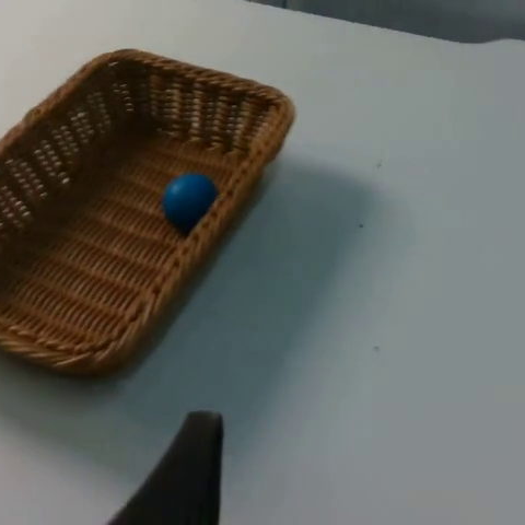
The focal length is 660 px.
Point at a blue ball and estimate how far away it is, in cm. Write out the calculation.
Pixel: (191, 191)
Opposite edges: (169, 220), (206, 177)
Size in the image = √((206 - 169)² + (220 - 177)²) = 57 px
True size ≈ 4.4 cm
Distance from the camera = focal length × true size / size in the image = 660 × 4.4 / 57 = 50.9 cm
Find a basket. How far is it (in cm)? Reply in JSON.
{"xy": [48, 252], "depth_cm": 52.4}
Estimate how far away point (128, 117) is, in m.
0.620
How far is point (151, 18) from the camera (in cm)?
77.4
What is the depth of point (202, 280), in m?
0.510
